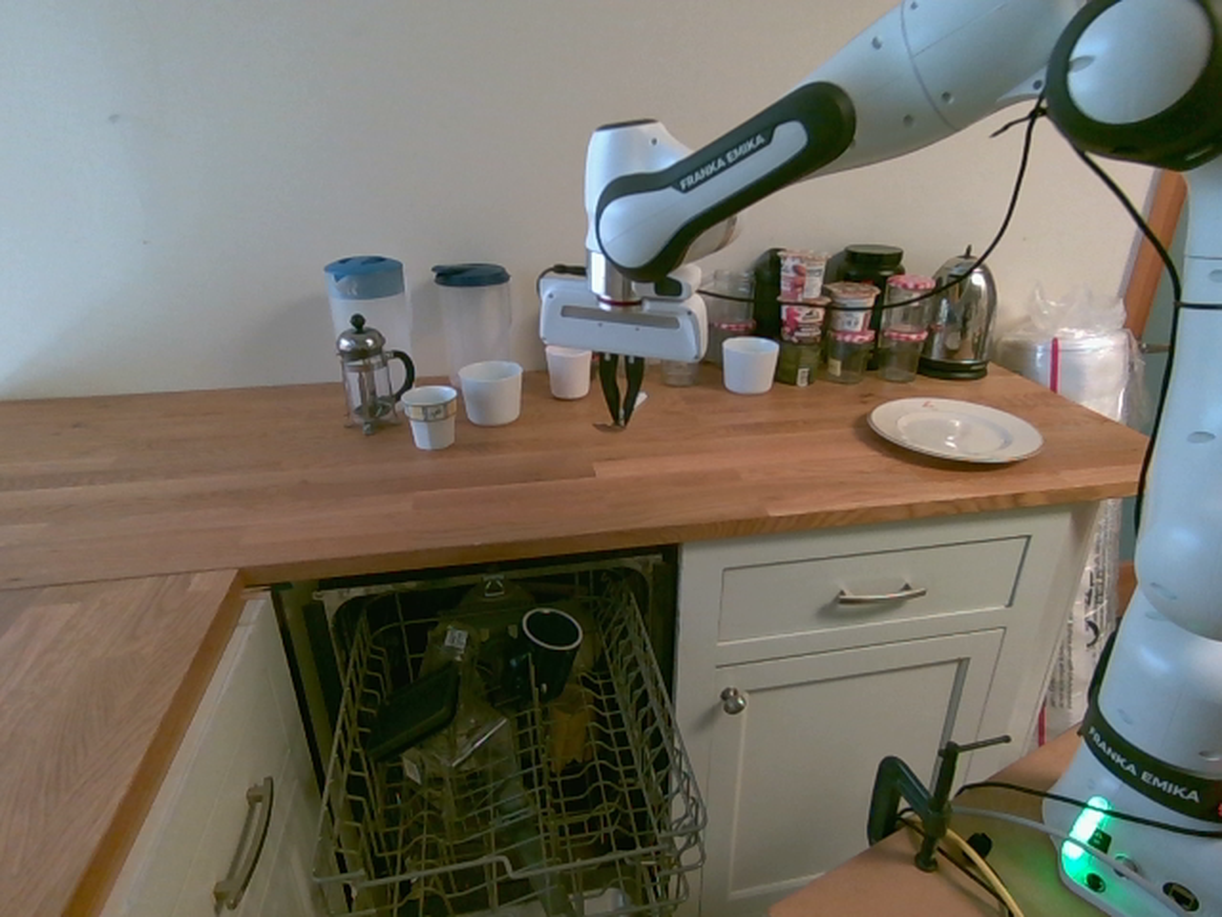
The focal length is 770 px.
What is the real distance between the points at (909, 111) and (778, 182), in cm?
11.0
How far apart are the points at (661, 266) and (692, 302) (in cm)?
15.9
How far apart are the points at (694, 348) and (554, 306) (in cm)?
17.5
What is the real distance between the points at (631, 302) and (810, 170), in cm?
29.1
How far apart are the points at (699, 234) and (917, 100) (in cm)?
19.9
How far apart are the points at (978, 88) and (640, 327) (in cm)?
42.5
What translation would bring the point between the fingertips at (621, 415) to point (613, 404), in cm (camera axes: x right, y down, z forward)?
-1.0, -1.3, -1.9
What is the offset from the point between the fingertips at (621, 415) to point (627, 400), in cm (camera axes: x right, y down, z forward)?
0.7, -1.8, -2.7
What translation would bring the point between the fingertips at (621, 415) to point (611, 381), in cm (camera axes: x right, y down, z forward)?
-1.2, -4.1, -3.4
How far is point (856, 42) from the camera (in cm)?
61.3
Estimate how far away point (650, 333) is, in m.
0.90
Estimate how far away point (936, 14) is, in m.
0.56
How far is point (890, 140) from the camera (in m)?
0.62
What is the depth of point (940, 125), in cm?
60.9
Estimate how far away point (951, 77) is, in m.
0.56
